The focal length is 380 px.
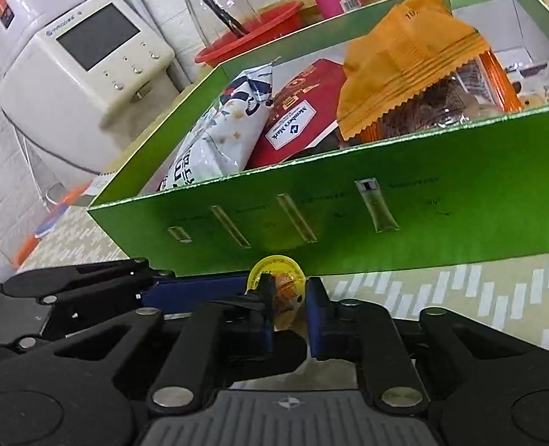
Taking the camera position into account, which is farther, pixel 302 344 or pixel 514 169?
pixel 302 344

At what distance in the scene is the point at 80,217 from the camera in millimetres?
468

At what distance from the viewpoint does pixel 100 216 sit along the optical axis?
0.754 ft

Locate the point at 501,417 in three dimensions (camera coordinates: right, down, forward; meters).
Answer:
(0.034, 0.031, 0.047)

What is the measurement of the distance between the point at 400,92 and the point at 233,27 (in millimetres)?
461

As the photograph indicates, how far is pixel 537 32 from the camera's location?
17.2cm

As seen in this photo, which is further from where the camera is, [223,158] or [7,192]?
[7,192]

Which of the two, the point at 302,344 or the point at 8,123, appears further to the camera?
the point at 8,123

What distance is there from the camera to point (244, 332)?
0.308 ft

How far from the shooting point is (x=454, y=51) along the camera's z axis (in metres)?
0.13

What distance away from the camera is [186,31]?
0.71 metres

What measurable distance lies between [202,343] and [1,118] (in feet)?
3.76

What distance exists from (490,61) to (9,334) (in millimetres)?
226

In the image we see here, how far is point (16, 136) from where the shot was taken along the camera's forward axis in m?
0.92

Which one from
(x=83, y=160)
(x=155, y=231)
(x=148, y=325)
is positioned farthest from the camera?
(x=83, y=160)

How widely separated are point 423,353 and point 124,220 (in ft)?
0.61

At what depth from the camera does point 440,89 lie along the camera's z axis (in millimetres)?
137

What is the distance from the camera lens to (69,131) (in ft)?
2.40

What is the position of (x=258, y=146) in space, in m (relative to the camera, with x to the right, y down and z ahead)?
(-0.009, -0.042, 0.213)

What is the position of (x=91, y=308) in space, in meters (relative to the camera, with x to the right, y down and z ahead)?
(-0.090, 0.043, 0.174)

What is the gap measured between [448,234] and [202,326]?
10.2 centimetres

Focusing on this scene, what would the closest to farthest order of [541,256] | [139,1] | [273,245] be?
1. [541,256]
2. [273,245]
3. [139,1]

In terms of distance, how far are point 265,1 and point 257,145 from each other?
514 mm
